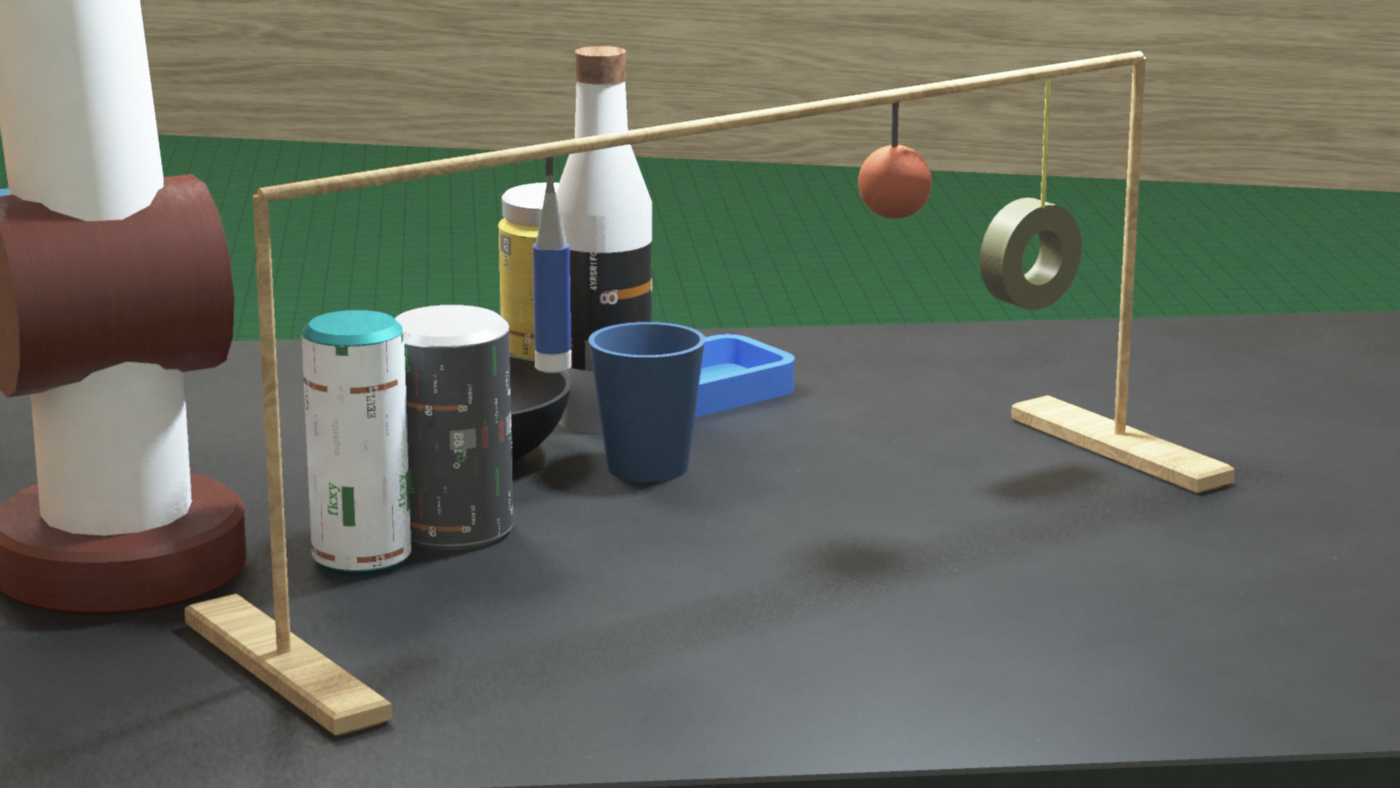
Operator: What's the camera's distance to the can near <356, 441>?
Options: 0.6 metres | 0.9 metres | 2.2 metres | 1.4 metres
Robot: 1.4 metres
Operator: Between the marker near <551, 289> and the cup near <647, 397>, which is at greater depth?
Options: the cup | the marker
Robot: the cup
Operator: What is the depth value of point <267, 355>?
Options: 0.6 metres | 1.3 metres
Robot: 1.3 metres
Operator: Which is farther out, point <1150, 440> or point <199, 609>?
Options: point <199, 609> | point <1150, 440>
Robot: point <1150, 440>
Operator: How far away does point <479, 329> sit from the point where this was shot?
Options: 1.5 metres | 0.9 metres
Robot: 1.5 metres
